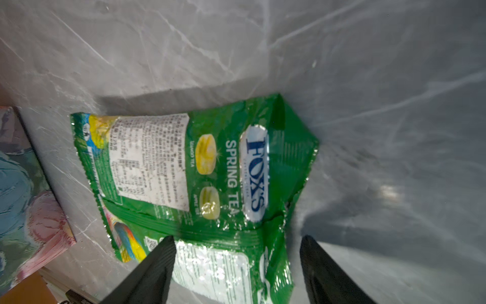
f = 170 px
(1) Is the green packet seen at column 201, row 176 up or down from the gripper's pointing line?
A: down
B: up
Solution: B
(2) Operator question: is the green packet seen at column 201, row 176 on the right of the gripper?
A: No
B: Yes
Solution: A
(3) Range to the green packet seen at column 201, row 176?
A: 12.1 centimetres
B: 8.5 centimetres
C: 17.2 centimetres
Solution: B
